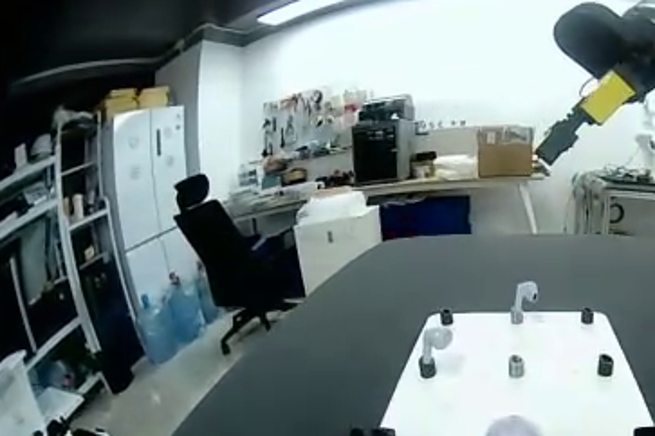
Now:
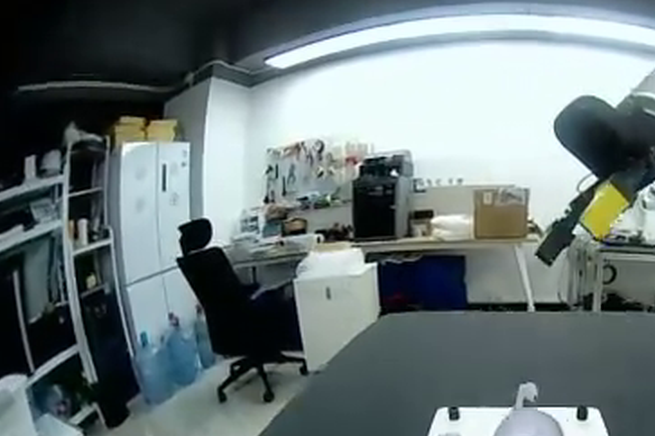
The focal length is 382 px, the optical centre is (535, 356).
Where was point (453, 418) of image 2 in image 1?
[446, 324]
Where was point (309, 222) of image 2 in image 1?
[309, 171]
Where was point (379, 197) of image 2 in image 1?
[380, 141]
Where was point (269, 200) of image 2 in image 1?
[268, 153]
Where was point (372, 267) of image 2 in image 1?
[374, 209]
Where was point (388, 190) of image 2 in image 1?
[389, 133]
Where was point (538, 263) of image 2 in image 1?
[544, 203]
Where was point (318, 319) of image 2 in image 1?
[320, 264]
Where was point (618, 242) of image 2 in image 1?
[625, 180]
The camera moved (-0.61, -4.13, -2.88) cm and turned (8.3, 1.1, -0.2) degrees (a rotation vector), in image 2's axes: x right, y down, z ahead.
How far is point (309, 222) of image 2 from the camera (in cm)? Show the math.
Match in image 1: (309, 171)
Lens distortion: too large to triangulate
Depth by eye ~ 281.6 cm
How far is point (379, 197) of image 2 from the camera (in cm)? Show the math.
Match in image 1: (380, 141)
Lens distortion: too large to triangulate
Depth by eye ~ 234.8 cm
